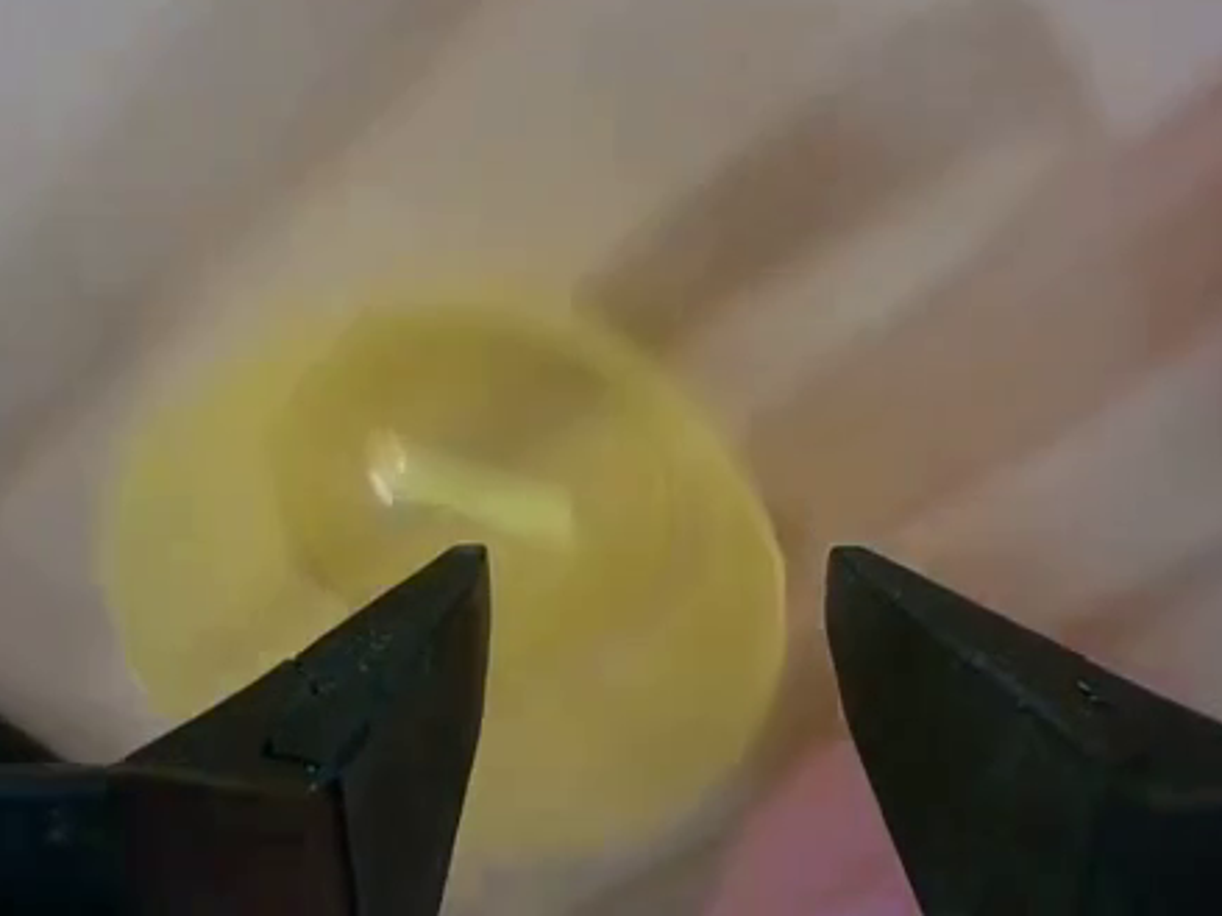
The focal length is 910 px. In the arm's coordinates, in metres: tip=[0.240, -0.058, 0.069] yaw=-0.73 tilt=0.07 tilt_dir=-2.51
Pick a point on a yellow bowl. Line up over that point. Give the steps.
Yellow bowl: pixel (418, 432)
Where the gripper would land: (635, 358)
Gap right in the image ≈ -0.045 m
Gap up in the image ≈ -0.015 m
Image right, in the arm's axes = (cos(yaw), sin(yaw)) = (cos(-0.73), sin(-0.73)) = (0.745, -0.667)
Image up, in the arm's axes = (-sin(yaw), cos(yaw)) = (0.667, 0.745)
Move = gap right · image right + gap up · image up = -0.045 · (0.745, -0.667) + (-0.015) · (0.667, 0.745) = (-0.044, 0.019) m
Target = tip + move = (0.240, -0.058) + (-0.044, 0.019) = (0.196, -0.039) m
Distance to move = √((-0.044)² + 0.019²) = 0.048 m
Lined up before moving (within 0.02 m)? 0.048 ≥ 0.02, so no
